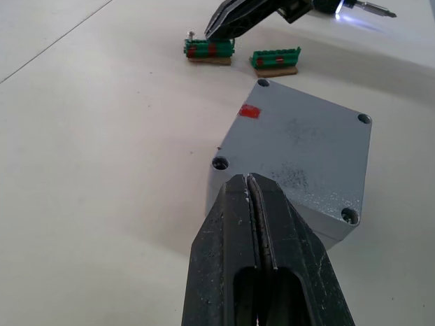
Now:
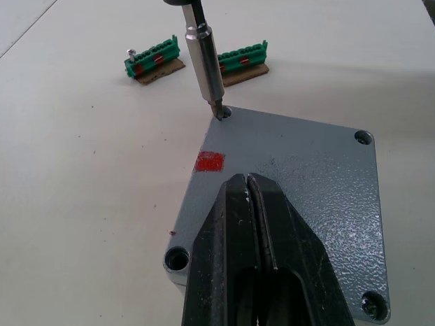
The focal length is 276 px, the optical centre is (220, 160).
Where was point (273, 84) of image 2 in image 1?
[300, 83]
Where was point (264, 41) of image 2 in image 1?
[298, 47]
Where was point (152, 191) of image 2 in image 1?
[193, 140]
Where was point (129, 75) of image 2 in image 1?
[184, 51]
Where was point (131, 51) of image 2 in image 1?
[191, 33]
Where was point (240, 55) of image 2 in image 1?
[276, 55]
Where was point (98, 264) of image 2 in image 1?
[146, 180]
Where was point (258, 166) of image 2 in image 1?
[283, 121]
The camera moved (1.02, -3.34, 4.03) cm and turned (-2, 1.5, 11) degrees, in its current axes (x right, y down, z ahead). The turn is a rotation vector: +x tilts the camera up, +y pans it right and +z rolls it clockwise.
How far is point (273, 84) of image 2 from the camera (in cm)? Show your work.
Same point in image 1: (300, 83)
Lens distortion: small
With the camera's turn undone = (300, 83) rotated by (2, -1.5, -11) degrees = (276, 60)
Disparity in y = 60 - 84 = -24 px
Pixels from centre = 60 - 160 = -100 px
Depth = (focal length × move down - pixels from centre × move ahead) / disparity = (276 × (-3.34) - (-100) × 4.03) / (-24) = (-921.84 - (-403)) / (-24) = -518.84 / (-24) = 21.6 cm
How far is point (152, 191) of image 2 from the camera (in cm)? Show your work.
Same point in image 1: (193, 140)
Lens distortion: small
With the camera's turn undone = (193, 140) rotated by (2, -1.5, -11) degrees = (181, 137)
Disparity in y = 137 - 191 = -54 px
Pixels from centre = 137 - 160 = -23 px
Depth = (focal length × move down - pixels from centre × move ahead) / disparity = (276 × (-3.34) - (-23) × 4.03) / (-54) = (-921.84 - (-92.69)) / (-54) = -829.15 / (-54) = 15.4 cm
